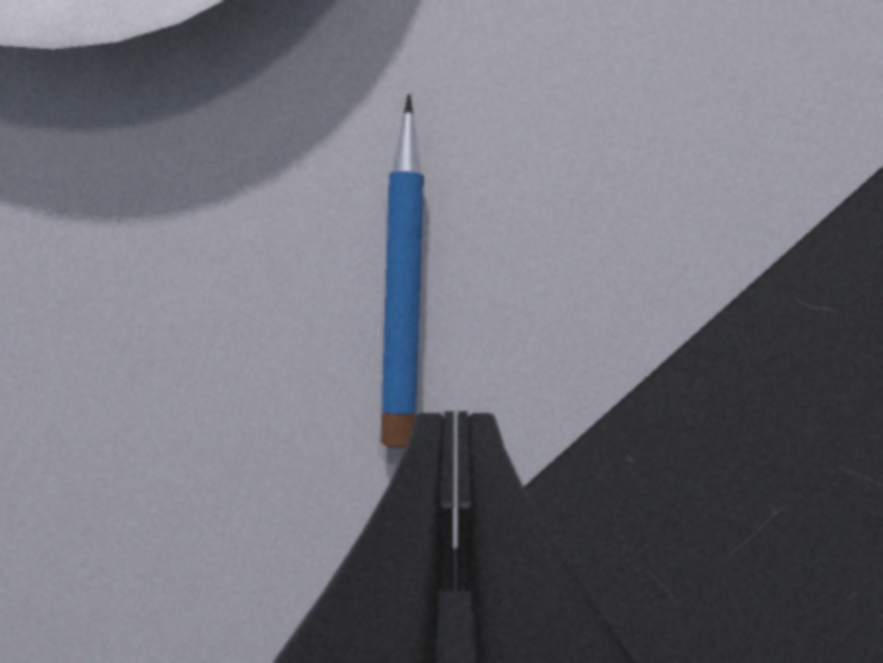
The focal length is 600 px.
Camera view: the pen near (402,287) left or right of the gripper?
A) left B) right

A

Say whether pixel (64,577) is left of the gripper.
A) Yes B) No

A

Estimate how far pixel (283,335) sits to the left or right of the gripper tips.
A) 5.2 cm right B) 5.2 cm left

B

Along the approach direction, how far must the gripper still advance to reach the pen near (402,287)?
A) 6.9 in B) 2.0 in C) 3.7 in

B

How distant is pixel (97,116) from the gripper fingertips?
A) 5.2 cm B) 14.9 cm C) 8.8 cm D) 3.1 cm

B

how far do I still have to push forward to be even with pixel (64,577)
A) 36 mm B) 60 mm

A

